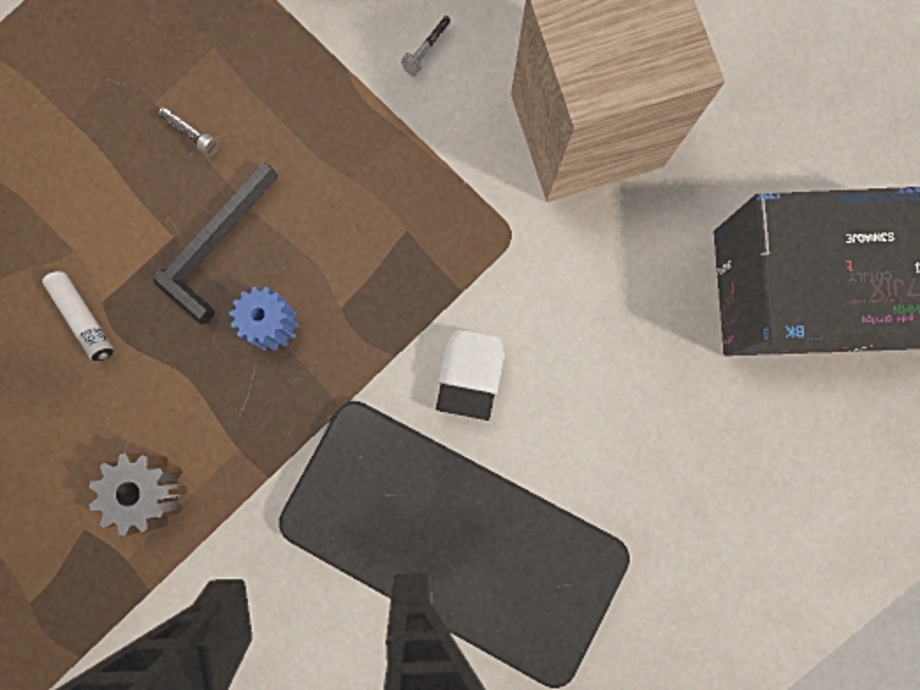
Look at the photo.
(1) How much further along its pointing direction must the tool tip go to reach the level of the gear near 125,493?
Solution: 11.1 centimetres
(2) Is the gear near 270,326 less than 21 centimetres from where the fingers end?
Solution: yes
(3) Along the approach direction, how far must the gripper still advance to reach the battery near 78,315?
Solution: 13.8 centimetres
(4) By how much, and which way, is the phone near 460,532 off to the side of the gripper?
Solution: 3.7 centimetres to the right
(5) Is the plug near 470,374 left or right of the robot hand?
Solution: right
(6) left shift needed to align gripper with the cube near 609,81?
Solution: no
